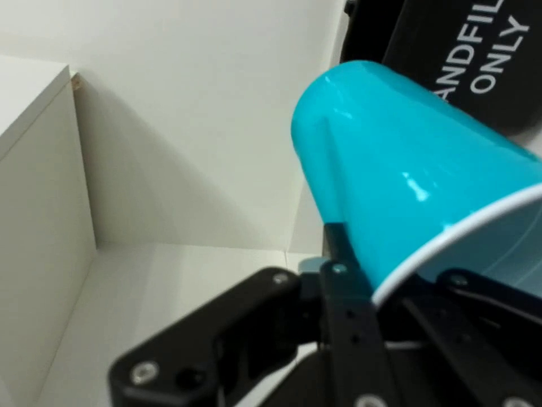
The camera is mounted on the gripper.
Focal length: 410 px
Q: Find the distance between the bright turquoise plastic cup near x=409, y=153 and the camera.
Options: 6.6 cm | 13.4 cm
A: 13.4 cm
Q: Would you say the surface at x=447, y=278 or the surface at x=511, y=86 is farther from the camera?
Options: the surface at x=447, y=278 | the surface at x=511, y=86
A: the surface at x=511, y=86
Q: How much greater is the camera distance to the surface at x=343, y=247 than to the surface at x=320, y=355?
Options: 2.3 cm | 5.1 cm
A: 5.1 cm
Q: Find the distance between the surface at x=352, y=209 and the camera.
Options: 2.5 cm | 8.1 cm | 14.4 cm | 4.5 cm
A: 14.4 cm
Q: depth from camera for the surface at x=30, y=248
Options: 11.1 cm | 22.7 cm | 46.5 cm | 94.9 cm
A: 46.5 cm
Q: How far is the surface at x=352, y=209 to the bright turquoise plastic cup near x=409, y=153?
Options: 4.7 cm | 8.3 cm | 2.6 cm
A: 2.6 cm
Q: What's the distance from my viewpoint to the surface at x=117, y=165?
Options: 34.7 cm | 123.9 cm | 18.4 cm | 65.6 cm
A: 65.6 cm
